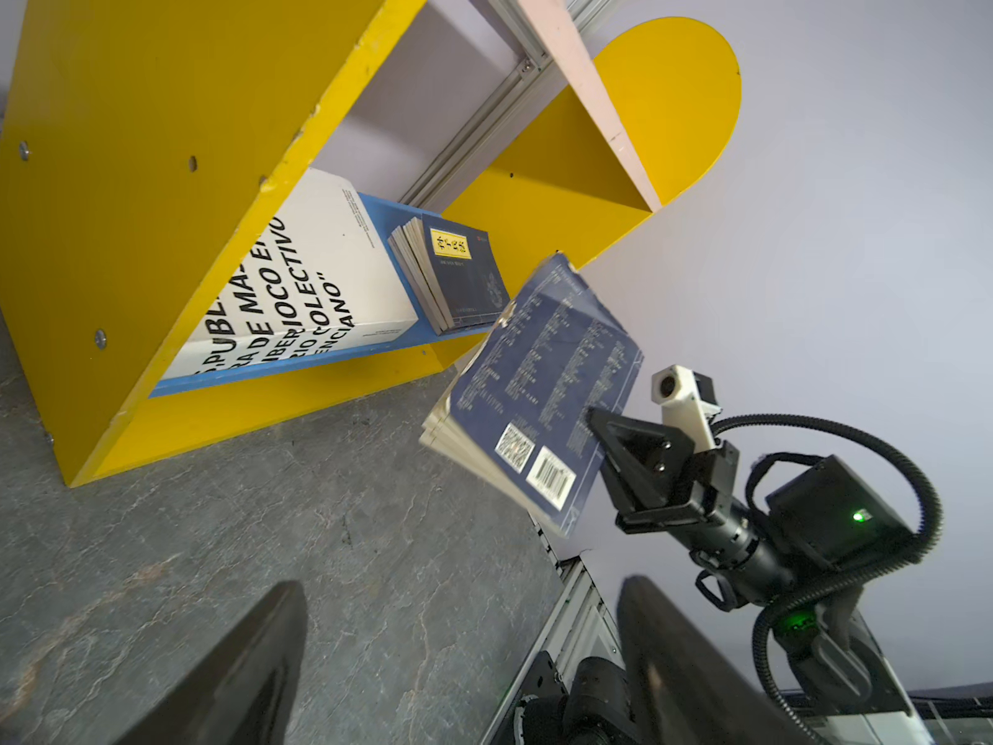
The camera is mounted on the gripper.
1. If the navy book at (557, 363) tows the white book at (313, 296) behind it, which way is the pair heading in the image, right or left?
right
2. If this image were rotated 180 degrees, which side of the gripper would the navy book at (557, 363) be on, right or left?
left
